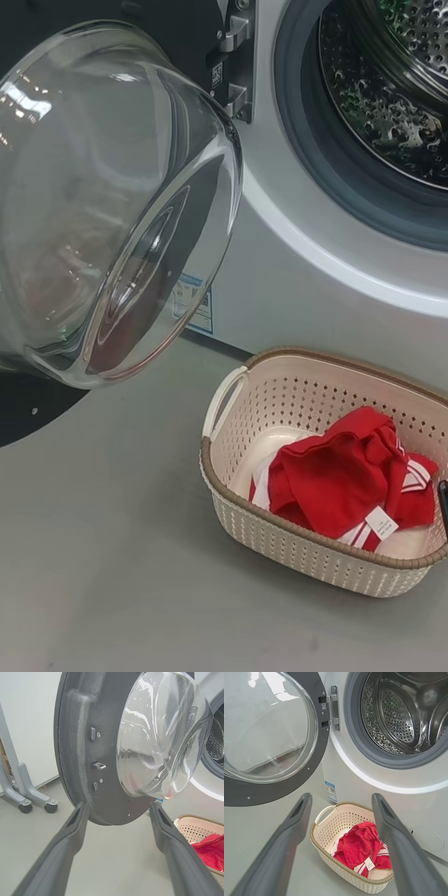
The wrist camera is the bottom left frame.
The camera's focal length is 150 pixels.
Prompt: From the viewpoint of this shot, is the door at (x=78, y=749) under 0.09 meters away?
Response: no

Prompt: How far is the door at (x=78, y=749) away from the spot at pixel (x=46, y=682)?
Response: 780 millimeters

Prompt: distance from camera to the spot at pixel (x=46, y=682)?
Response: 772 millimeters

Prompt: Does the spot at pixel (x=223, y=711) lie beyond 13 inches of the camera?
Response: yes

